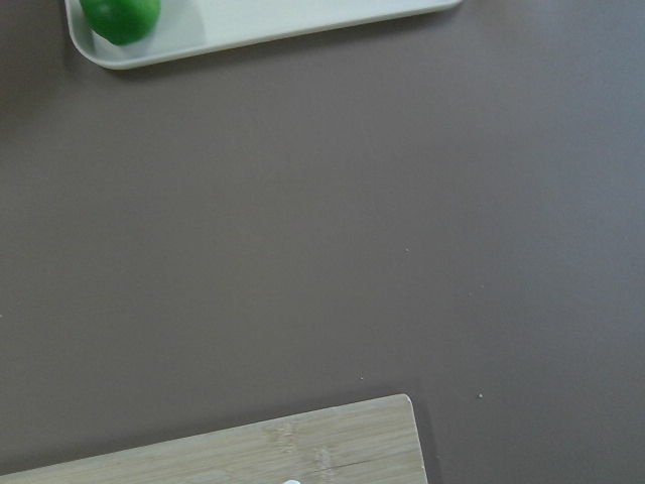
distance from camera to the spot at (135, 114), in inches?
about 13.4 inches
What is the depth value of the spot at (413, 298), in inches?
about 12.9 inches
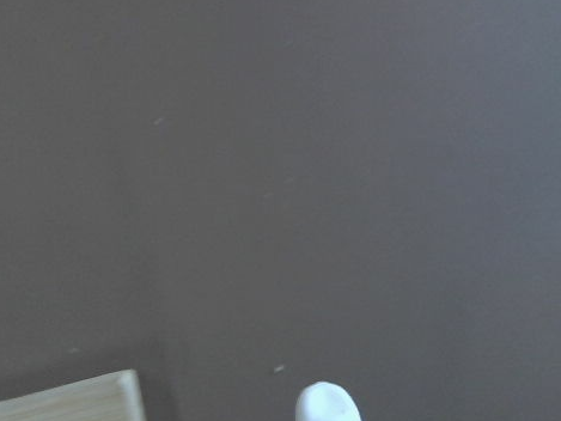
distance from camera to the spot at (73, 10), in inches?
about 8.9 inches
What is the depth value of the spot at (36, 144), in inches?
about 8.8 inches
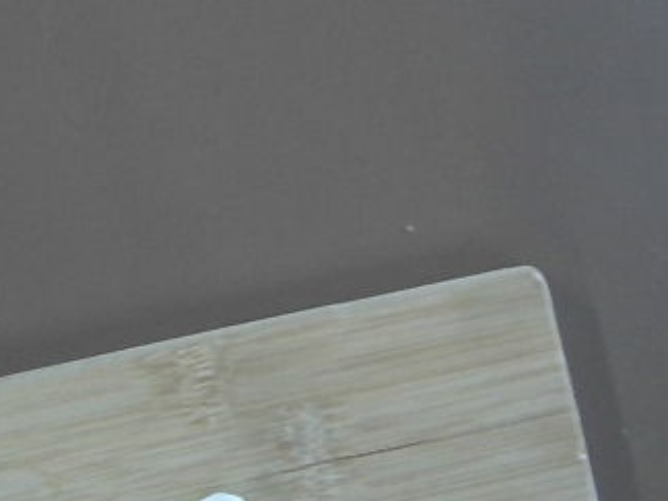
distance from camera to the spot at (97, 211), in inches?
about 9.3 inches
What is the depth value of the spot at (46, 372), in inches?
about 9.0 inches
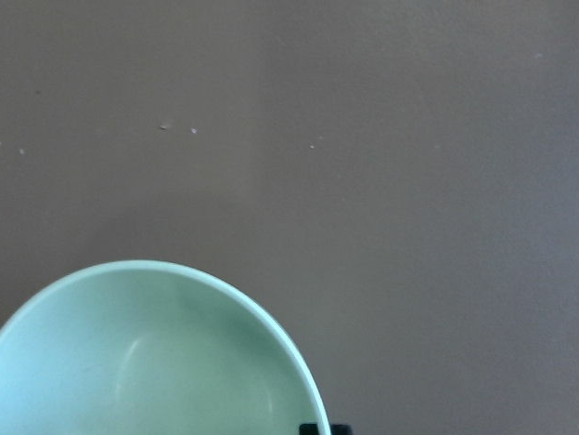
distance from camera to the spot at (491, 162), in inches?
about 7.4 inches
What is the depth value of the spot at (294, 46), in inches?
about 7.9 inches
